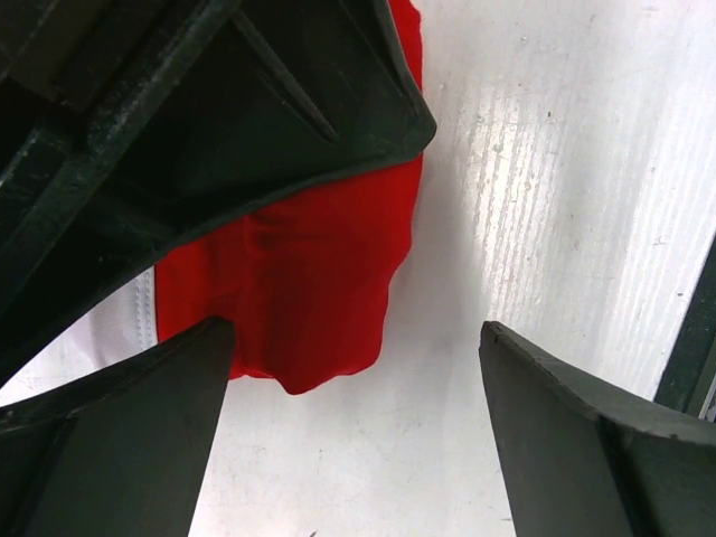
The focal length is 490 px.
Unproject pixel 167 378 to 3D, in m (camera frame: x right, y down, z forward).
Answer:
(-0.040, 0.023, 0.103)

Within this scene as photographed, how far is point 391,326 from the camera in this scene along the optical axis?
0.175 metres

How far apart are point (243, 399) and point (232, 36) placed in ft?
0.458

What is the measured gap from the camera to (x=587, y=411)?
0.253 feet

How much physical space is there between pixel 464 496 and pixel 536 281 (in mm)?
95

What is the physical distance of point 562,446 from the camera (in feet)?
0.269

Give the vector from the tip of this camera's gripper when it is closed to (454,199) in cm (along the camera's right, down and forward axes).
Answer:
(3.3, -4.2, 1.2)

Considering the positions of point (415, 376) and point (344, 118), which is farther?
point (415, 376)

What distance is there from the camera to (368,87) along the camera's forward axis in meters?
0.111

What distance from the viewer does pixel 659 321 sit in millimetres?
171

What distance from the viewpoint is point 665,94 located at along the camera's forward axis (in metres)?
0.149

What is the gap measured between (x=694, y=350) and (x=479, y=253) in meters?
0.092

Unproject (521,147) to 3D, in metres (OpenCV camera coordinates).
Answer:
(0.053, -0.039, 0.155)

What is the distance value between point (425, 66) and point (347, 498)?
167 millimetres

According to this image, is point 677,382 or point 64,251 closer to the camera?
point 64,251

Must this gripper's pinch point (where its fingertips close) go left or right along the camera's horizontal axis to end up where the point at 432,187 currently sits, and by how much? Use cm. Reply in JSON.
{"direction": "right", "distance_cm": 2.6}

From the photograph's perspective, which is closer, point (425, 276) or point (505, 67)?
point (505, 67)

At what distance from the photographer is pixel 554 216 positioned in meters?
0.161

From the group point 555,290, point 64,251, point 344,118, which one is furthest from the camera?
point 555,290

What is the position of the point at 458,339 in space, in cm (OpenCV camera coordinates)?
(3.7, 2.6, 17.6)

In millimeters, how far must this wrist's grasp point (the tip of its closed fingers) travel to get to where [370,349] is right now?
8

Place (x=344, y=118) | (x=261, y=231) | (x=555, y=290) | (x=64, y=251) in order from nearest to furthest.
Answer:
(x=64, y=251)
(x=344, y=118)
(x=261, y=231)
(x=555, y=290)

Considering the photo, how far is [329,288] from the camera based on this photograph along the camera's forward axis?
0.139 metres

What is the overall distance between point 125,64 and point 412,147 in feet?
0.261

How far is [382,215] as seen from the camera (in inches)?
5.31

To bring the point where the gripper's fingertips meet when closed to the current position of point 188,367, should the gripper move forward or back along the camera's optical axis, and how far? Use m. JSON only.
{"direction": "back", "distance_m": 0.035}

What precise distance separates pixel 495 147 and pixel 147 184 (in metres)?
0.109
